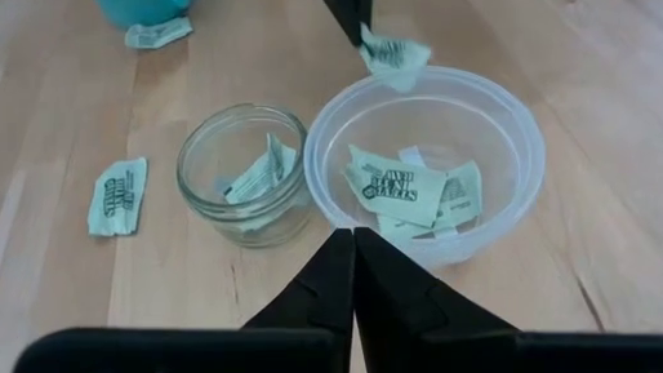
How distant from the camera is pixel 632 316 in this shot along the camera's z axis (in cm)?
19.0

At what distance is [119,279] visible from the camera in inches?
9.32

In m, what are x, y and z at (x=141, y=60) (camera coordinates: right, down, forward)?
(-0.169, -0.112, 0.360)

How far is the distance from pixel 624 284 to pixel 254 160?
0.693ft

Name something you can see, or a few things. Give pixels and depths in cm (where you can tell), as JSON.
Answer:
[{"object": "packet", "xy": [396, 54], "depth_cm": 25.9}, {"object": "bin", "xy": [426, 159], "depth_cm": 24.5}, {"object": "small glass jar", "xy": [244, 174]}]

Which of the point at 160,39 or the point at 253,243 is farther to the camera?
the point at 160,39

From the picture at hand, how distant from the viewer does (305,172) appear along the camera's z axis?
194mm

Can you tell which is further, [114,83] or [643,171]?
[114,83]

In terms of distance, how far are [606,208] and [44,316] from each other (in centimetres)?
31.2

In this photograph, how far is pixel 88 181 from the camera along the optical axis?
11.25 inches

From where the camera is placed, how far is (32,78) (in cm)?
37.3

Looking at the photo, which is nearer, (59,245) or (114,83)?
(59,245)

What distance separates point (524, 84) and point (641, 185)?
92 mm

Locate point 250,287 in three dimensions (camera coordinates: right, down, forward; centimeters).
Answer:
(-4.4, 5.4, 22.3)

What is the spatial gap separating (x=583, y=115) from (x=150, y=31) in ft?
1.161

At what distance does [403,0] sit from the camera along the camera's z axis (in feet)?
1.151

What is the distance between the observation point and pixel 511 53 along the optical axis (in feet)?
0.971

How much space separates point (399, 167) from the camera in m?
0.238
